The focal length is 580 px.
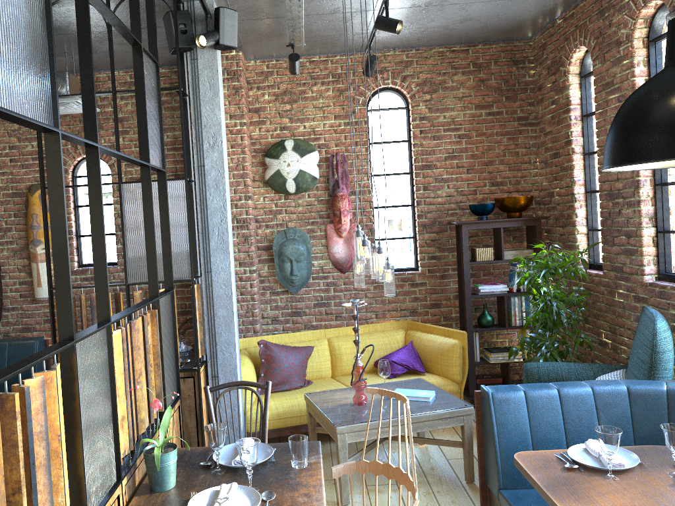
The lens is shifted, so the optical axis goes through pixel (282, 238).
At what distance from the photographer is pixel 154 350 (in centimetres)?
283

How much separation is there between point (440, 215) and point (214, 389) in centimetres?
317

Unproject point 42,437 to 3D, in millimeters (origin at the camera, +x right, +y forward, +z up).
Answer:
(-662, 1606, -551)

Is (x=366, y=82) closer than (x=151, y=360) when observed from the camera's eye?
No

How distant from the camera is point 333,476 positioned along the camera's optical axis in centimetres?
263

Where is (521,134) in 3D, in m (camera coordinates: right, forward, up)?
(2.23, 5.43, 0.97)

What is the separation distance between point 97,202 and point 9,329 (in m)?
4.14

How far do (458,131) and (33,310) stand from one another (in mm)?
4409

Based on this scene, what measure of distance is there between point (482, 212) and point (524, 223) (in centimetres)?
39

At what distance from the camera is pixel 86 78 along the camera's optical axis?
2145mm

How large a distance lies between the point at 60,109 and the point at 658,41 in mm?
4573

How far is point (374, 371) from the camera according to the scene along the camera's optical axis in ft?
17.1

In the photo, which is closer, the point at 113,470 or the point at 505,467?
the point at 113,470

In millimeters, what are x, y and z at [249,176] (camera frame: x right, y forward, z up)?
(-295, 5186, 546)

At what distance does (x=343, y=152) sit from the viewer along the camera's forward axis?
18.0 feet

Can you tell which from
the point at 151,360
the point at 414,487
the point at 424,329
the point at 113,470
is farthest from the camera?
the point at 424,329

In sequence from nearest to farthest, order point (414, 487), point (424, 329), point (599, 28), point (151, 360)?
point (414, 487)
point (151, 360)
point (599, 28)
point (424, 329)

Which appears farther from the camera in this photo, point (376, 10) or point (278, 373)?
point (278, 373)

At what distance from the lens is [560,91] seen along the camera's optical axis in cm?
487

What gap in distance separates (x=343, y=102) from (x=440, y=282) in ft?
6.35

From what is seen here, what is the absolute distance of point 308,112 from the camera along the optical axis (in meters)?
5.50

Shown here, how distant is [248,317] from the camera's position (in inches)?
205

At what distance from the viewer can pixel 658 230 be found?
3.82m
